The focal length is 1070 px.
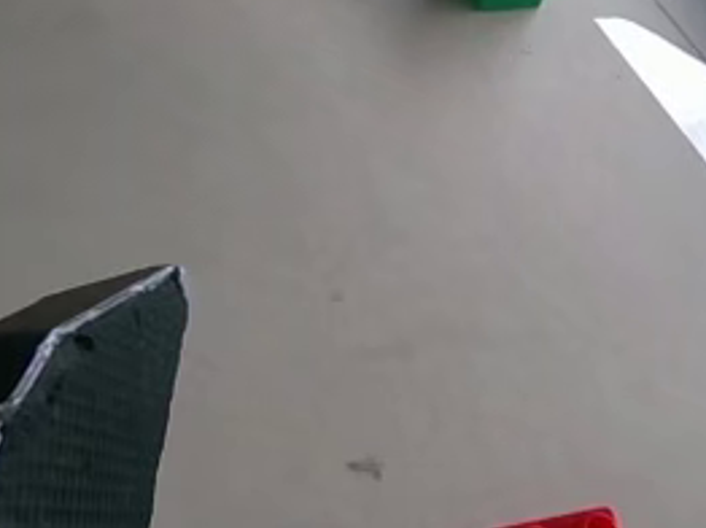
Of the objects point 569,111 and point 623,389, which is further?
point 569,111

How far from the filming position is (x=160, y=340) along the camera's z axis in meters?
0.098

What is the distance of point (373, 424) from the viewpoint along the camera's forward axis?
0.278 metres

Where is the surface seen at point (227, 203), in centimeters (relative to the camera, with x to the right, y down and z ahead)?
(-3.6, -1.8, 31.6)

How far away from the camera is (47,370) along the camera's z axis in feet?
0.250

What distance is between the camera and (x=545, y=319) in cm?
31.1

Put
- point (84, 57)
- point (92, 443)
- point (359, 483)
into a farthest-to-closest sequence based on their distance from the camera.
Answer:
1. point (84, 57)
2. point (359, 483)
3. point (92, 443)

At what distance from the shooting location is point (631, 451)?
286 millimetres

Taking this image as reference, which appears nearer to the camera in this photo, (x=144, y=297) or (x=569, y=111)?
(x=144, y=297)

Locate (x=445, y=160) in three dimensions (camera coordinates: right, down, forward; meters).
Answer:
(0.031, -0.034, 0.347)

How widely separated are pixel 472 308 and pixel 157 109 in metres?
0.115

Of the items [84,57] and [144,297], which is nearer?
[144,297]

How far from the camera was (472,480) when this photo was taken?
273mm

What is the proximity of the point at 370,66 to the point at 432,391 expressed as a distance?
5.22 inches

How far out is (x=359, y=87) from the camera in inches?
14.20

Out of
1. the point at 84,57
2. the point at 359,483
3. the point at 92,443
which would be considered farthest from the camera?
the point at 84,57

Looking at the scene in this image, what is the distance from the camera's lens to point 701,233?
35.0 cm

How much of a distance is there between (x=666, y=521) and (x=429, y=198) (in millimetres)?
120

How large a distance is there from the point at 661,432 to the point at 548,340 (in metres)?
0.040

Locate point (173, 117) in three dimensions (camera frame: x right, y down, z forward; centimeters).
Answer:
(-5.5, -4.6, 33.3)

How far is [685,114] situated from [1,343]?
35.1 centimetres

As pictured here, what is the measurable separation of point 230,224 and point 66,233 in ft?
0.145

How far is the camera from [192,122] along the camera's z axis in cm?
33.4
